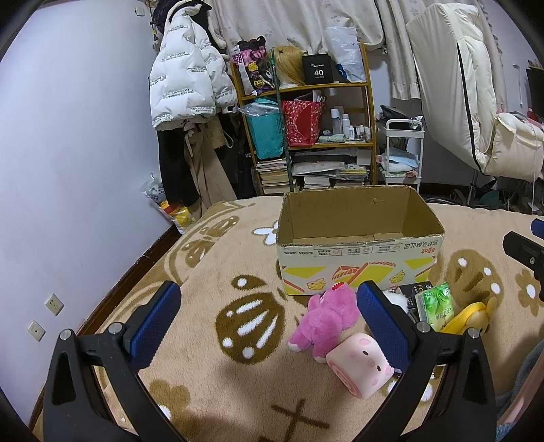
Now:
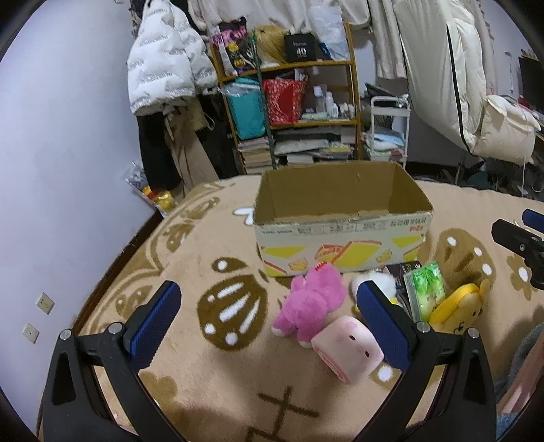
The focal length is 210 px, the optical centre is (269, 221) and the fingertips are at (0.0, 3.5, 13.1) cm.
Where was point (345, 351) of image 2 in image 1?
[357, 365]
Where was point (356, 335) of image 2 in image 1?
[369, 350]
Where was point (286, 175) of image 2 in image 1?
[305, 198]
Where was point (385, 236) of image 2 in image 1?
[399, 257]
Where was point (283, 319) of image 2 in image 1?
[299, 335]
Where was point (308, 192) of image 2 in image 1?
[327, 215]
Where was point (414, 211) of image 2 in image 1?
[426, 234]
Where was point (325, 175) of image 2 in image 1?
[343, 199]
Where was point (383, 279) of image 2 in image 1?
[395, 299]
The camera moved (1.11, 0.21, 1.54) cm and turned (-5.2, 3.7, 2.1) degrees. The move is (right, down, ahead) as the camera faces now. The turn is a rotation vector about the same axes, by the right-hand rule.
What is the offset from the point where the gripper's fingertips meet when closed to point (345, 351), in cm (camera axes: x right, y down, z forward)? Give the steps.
Same point in image 1: (357, 365)
Lens distortion: too large to triangulate
Depth by eye ≈ 17.2 cm
Right of the camera ≈ 7.7 cm
Down from the camera ≈ 13.0 cm
From the fingertips = (right, down, depth) - fingertips = (7.7, 13.0, 17.2) - (0.0, 3.5, 13.1) = (7.7, 9.5, 4.1) cm
Would closing now pinch that exact spot? no
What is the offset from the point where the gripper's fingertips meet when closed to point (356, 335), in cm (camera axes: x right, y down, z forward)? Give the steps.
Same point in image 1: (369, 350)
Lens distortion: too large to triangulate
Depth by eye ≈ 18.1 cm
Right of the camera ≈ 9.0 cm
Down from the camera ≈ 11.8 cm
From the fingertips = (right, down, depth) - fingertips = (9.0, 11.8, 18.1) - (0.0, 3.5, 13.1) = (9.0, 8.3, 5.0) cm
Would closing now pinch that exact spot? no
